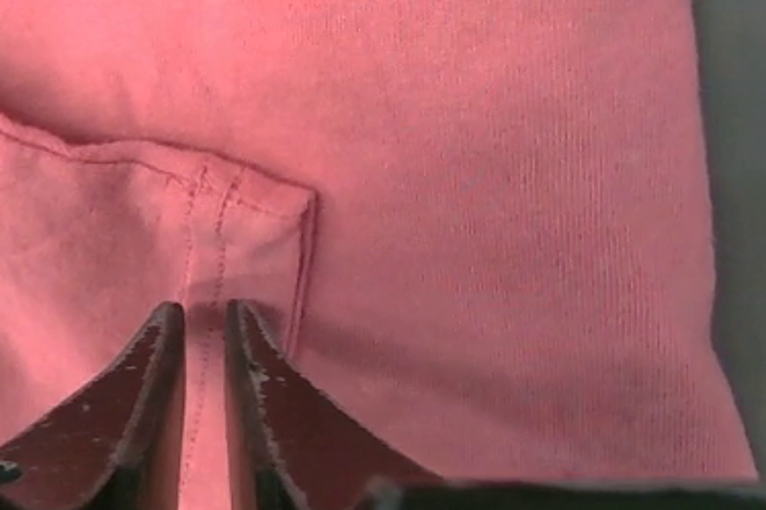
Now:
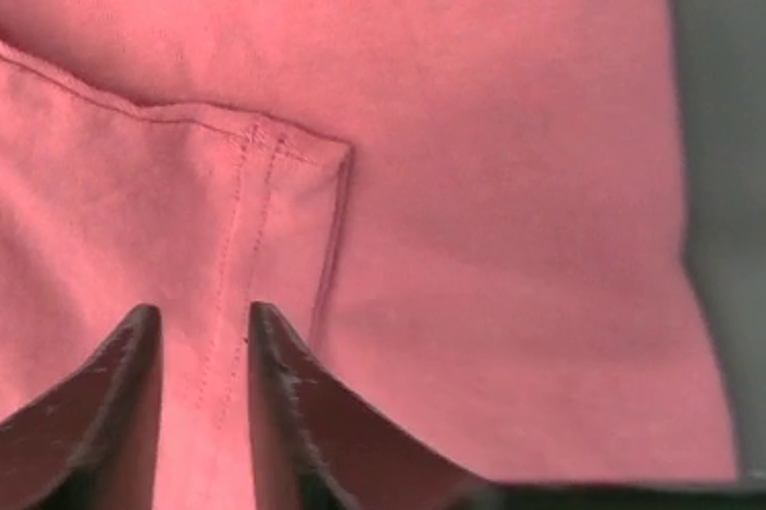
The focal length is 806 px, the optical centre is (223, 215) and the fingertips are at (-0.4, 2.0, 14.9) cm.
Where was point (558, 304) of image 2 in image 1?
[559, 385]
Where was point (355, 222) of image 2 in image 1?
[322, 279]
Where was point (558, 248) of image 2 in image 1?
[558, 320]
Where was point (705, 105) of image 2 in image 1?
[738, 153]
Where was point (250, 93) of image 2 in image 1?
[199, 129]
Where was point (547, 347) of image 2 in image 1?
[548, 435]
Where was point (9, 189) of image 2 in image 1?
out of view
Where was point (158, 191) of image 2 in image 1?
[97, 239]
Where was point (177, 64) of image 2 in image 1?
[116, 95]
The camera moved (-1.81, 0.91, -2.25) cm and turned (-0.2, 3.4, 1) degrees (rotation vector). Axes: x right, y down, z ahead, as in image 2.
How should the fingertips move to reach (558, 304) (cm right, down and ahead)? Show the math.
Match in image 1: (559, 385)
Lens distortion: small
Corrected for the turn = (559, 385) rotated by (0.2, -3.4, -1) degrees = (507, 373)
Parallax in y = 373 − 304 = 69 px
Pixels from centre = 373 − 215 = 158 px
Depth = (focal length × move down − pixels from centre × move ahead) ÷ parallax = (806 × 0.91 − 158 × (-2.25)) ÷ 69 = (733.46 − (-355.5)) ÷ 69 = 1088.96 ÷ 69 = 15.8 cm
Right of the camera = (x − centre x) × depth ÷ focal length = (558 − 223) × 15.8 ÷ 806 = 6.6 cm
Down from the camera = (y − centre y) × depth ÷ focal length = (304 − 215) × 15.8 ÷ 806 = 1.7 cm
From the fingertips = (right, down, depth) − fingertips = (6.6, 1.7, 15.8) − (-0.4, 2.0, 14.9) = (7.0, -0.3, 0.9) cm
Between the fingers? no
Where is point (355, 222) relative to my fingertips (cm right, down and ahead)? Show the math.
Match in image 1: (322, 279)
Lens distortion: small
Corrected for the turn = (322, 279) rotated by (0.2, -3.4, -1) degrees = (275, 275)
Parallax in x = 275 − 355 = -80 px
Pixels from centre = 275 − 223 = 52 px
Depth = (focal length × move right − pixels from centre × move ahead) ÷ parallax = (806 × (-1.81) − 52 × (-2.25)) ÷ (-80) = (-1458.86 − (-117)) ÷ (-80) = -1341.86 ÷ (-80) = 16.8 cm
Right of the camera = (x − centre x) × depth ÷ focal length = (355 − 223) × 16.8 ÷ 806 = 2.8 cm
Down from the camera = (y − centre y) × depth ÷ focal length = (222 − 215) × 16.8 ÷ 806 = 0.1 cm
From the fingertips = (right, down, depth) − fingertips = (2.8, 0.1, 16.8) − (-0.4, 2.0, 14.9) = (3.2, -1.9, 1.9) cm
Between the fingers? no
